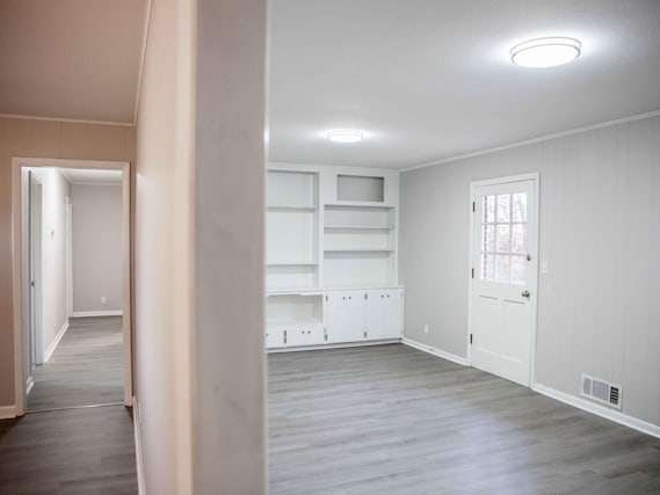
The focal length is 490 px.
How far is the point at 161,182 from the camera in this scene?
3.96ft

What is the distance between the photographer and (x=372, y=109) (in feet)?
11.7

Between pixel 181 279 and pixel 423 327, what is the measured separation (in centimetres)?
587

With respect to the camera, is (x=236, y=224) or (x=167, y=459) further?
(x=167, y=459)

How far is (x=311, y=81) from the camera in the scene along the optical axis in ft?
9.70

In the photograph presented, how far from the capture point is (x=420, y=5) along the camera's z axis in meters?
1.95

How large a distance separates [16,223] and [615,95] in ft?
15.0

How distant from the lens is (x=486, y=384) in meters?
4.85

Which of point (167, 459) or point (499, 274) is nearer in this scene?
point (167, 459)

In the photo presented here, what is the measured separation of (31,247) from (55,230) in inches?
90.3

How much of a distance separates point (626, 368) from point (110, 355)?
18.2ft

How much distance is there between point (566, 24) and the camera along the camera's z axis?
2.12 metres

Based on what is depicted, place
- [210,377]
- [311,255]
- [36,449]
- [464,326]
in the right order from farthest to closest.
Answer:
[311,255]
[464,326]
[36,449]
[210,377]

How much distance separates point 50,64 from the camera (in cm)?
272

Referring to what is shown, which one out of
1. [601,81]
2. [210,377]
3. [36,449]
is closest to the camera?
[210,377]

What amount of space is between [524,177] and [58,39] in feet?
13.3

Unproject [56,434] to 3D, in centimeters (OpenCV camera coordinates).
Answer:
(-206, 141, 368)

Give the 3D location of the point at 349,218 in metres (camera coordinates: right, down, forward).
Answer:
(0.28, -0.41, 6.86)

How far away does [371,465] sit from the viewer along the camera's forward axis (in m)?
3.10

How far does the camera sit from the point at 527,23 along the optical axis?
6.94 ft

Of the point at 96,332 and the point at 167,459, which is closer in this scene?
the point at 167,459

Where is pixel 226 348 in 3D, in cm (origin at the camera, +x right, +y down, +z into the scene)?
(-14, 14, 68)

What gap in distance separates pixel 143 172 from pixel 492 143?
352 centimetres
